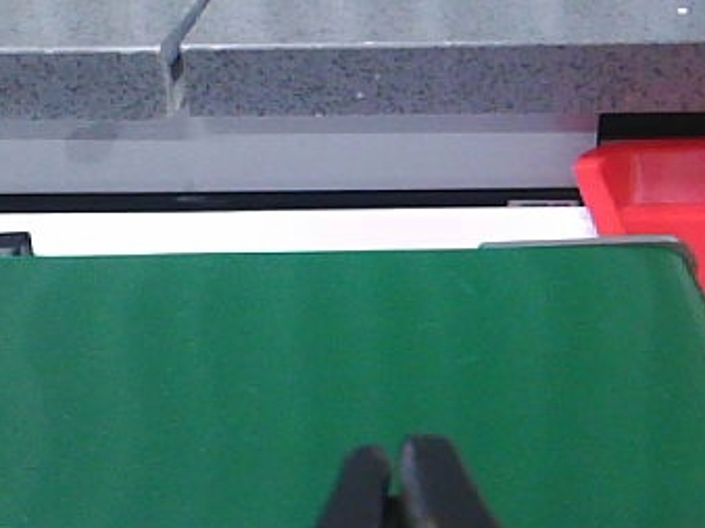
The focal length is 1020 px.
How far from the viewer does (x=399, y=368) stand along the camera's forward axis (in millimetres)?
318

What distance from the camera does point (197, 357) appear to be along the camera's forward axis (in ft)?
1.075

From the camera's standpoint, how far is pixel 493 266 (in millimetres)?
369

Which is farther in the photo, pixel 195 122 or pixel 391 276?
pixel 195 122

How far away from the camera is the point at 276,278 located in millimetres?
367

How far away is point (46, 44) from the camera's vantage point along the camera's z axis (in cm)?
52.7

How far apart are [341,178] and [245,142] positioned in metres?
0.056

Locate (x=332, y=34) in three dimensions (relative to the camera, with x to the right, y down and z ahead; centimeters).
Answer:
(-1.0, -11.9, 53.2)

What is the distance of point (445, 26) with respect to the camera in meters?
0.536

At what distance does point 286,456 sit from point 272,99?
0.279 metres

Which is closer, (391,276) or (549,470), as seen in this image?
(549,470)

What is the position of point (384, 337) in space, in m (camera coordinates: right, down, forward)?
(0.011, 0.024, 0.333)

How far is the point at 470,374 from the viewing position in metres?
0.314

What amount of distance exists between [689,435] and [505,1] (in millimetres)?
351

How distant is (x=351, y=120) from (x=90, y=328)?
24.2 centimetres

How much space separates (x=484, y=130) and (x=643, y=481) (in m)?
0.306

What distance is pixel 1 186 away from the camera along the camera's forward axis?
22.99 inches

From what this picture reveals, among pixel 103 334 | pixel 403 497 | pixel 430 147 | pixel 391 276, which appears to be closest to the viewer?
pixel 403 497

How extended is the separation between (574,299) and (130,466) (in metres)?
0.156

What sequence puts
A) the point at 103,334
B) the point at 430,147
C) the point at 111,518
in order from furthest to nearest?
the point at 430,147, the point at 103,334, the point at 111,518

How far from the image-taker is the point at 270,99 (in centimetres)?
52.7

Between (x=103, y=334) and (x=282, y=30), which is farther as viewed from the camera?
(x=282, y=30)

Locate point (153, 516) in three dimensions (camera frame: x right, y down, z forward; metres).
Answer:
(-0.051, 0.065, 0.268)
